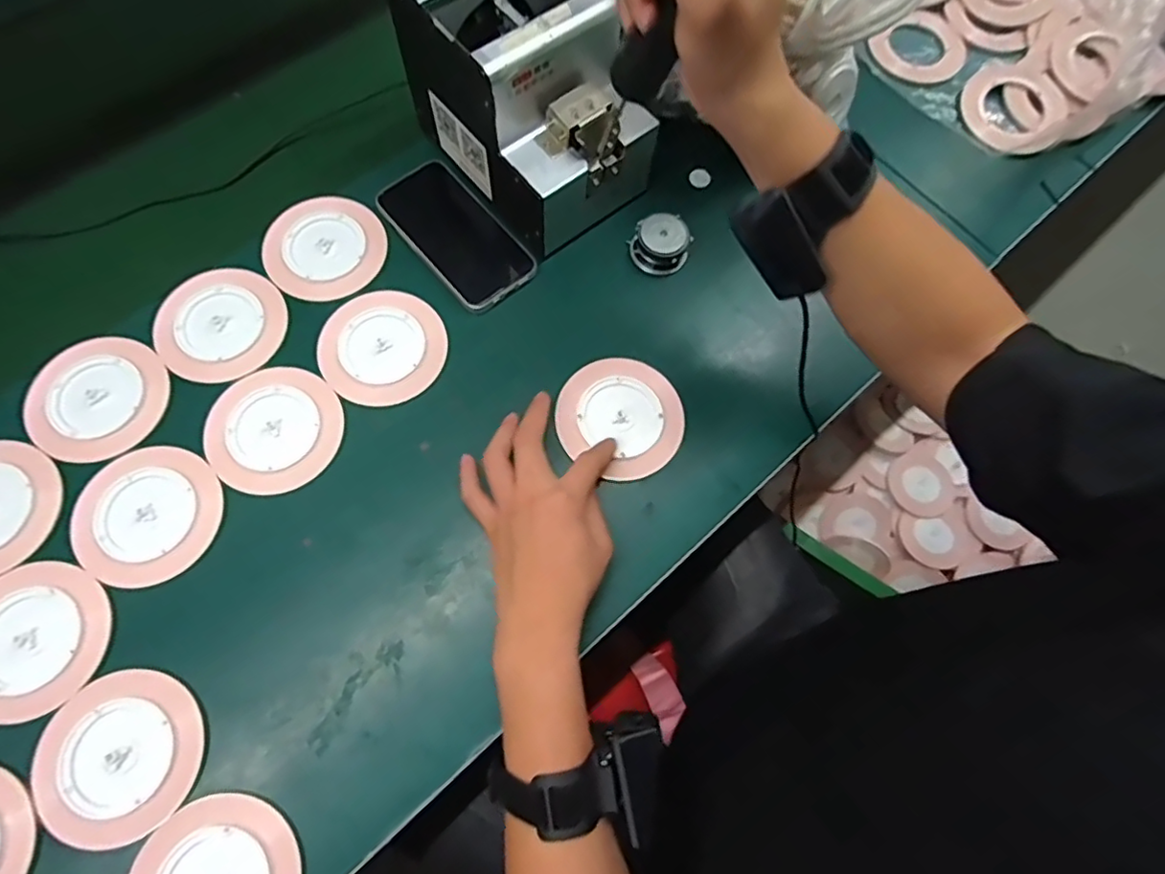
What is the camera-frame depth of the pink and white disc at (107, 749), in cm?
38.0
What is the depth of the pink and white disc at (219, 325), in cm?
47.7
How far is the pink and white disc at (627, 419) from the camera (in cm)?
47.3
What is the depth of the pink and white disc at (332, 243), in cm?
50.3
